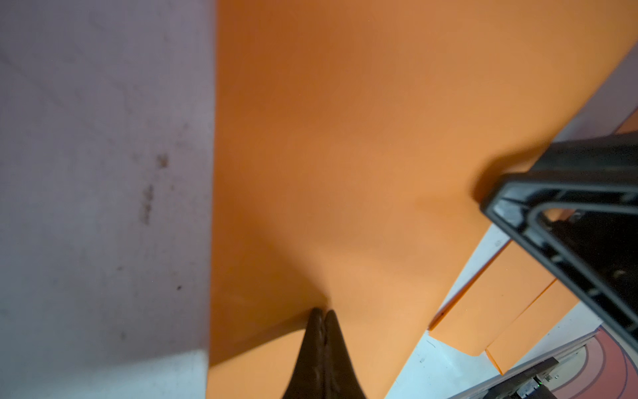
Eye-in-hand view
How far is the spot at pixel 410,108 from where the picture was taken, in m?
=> 0.063 meters
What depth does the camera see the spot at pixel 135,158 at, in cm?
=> 4.8 centimeters
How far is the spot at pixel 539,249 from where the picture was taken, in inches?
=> 3.3 inches
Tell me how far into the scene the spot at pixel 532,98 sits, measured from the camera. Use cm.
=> 7.5 centimeters
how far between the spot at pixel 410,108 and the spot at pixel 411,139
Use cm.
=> 0.9 centimeters
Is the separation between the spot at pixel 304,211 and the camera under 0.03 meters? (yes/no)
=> no
